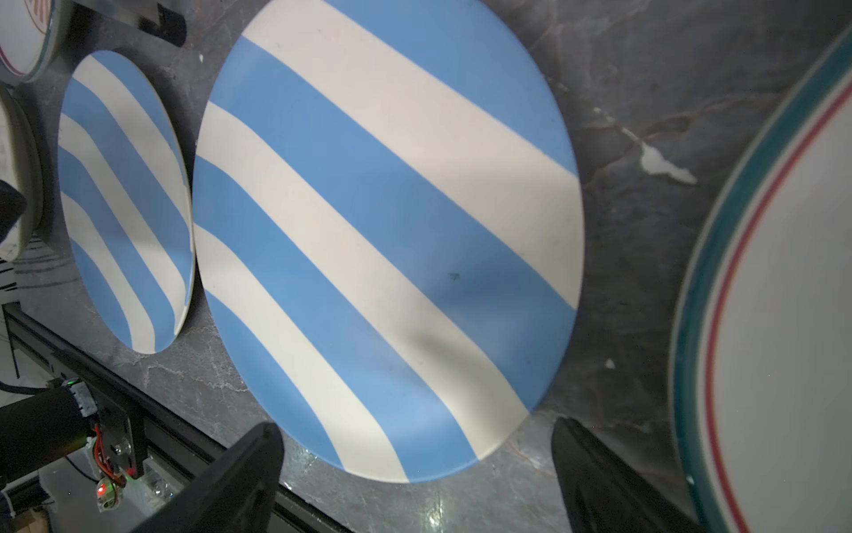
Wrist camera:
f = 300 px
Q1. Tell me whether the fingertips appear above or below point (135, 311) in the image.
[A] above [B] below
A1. [B]

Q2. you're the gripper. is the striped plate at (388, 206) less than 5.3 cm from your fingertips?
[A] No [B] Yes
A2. [A]

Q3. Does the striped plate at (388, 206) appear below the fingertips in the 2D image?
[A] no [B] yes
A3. [A]

